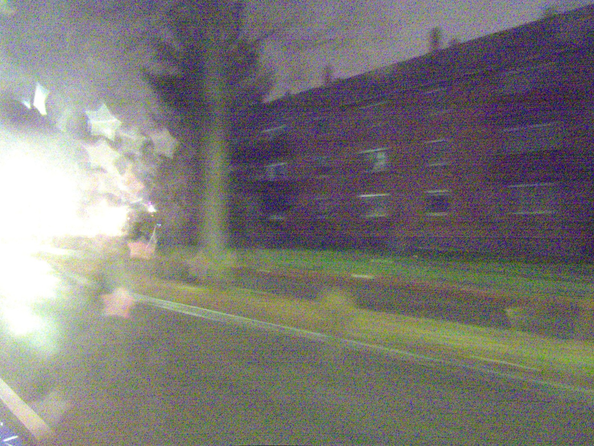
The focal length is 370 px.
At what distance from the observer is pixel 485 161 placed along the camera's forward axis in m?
19.7

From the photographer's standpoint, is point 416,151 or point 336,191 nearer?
point 416,151

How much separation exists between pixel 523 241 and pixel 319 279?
1357 centimetres

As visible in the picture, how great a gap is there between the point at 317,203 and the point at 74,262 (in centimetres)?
1559

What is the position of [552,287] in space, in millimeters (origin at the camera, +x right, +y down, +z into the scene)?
(4863, 1191, 7384)

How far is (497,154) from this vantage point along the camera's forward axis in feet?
63.4

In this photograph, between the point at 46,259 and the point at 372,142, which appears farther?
the point at 372,142

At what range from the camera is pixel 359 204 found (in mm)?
24044

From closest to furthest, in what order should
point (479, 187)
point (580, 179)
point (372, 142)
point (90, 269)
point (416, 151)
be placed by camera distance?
point (90, 269), point (580, 179), point (479, 187), point (416, 151), point (372, 142)

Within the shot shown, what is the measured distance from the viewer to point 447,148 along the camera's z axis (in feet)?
68.4

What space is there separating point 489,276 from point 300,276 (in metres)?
4.64

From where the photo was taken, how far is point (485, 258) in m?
15.1

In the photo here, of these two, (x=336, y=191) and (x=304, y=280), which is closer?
(x=304, y=280)

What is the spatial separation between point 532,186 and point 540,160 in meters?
1.68

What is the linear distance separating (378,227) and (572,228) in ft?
30.8

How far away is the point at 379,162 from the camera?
2797cm

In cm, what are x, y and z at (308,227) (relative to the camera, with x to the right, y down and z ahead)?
(79, 30, 2645)

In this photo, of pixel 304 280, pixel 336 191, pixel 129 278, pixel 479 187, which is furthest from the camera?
pixel 336 191

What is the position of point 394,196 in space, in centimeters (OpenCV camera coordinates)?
(581, -154, 2261)

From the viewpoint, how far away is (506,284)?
7710mm

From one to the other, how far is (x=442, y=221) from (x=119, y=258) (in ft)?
56.2

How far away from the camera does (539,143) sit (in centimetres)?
1838

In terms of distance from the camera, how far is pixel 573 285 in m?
7.53
